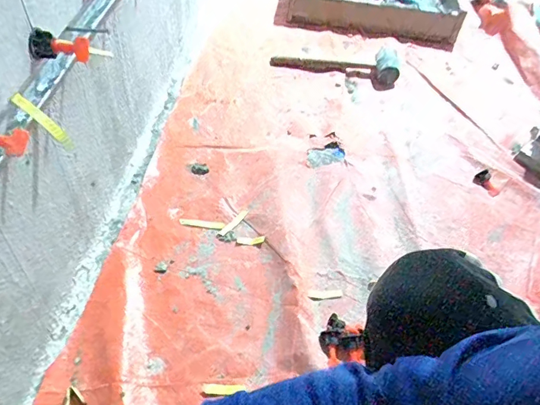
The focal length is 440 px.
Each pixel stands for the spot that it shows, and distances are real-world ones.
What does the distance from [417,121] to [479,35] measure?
510 mm

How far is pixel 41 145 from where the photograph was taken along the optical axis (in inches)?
21.98

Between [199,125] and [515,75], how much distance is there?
903mm

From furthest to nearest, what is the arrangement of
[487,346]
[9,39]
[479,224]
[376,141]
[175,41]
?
[175,41] > [376,141] > [479,224] > [9,39] > [487,346]

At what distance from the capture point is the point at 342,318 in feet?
2.348

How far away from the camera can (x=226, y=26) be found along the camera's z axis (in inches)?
52.49

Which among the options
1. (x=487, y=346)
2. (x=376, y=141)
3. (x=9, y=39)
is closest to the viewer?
(x=487, y=346)

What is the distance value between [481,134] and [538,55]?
1.342 ft

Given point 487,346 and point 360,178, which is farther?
point 360,178

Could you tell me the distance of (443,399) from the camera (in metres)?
0.293

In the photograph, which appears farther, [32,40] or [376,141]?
[376,141]

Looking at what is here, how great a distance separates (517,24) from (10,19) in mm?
1344

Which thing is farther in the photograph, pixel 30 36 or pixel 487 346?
pixel 30 36

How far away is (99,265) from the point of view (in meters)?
0.758

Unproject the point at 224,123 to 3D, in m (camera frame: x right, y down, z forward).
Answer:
(-0.106, -0.184, 1.025)

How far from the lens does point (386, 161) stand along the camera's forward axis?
0.979 meters

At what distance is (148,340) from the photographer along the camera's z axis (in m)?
0.675

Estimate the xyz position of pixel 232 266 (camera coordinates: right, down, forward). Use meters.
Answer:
(-0.067, 0.114, 0.781)

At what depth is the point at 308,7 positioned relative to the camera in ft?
4.234

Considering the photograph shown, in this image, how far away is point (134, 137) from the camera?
2.966 feet

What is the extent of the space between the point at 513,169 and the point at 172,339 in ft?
2.635

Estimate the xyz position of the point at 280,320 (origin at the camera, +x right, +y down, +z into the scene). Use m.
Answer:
(0.017, 0.190, 0.707)

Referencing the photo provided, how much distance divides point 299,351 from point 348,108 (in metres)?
0.651
